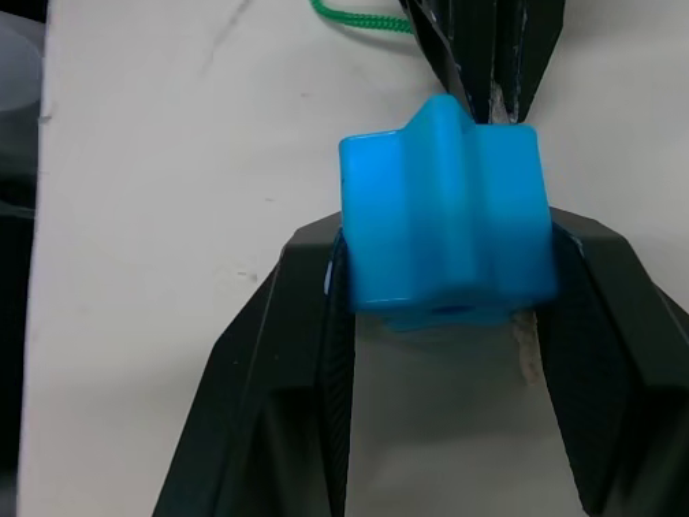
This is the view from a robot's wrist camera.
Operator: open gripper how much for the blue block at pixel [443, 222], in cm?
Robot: Probably around 3.0 cm.
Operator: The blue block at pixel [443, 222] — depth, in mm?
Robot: Estimated at 70 mm.
